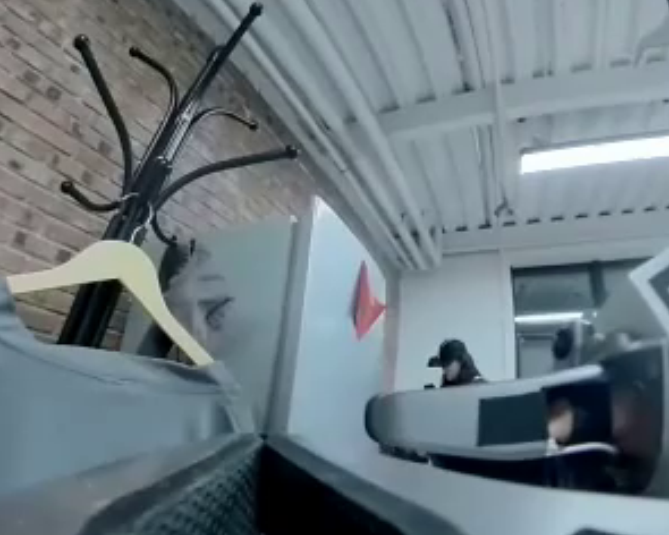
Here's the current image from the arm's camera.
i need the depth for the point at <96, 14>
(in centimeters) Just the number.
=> 78.7
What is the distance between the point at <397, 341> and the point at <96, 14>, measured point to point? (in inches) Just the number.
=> 135.0
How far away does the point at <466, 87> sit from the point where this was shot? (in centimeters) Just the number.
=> 196.3
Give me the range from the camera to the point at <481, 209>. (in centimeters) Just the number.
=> 321.7
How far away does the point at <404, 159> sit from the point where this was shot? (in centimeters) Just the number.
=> 258.3
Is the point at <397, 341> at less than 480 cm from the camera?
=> Yes.
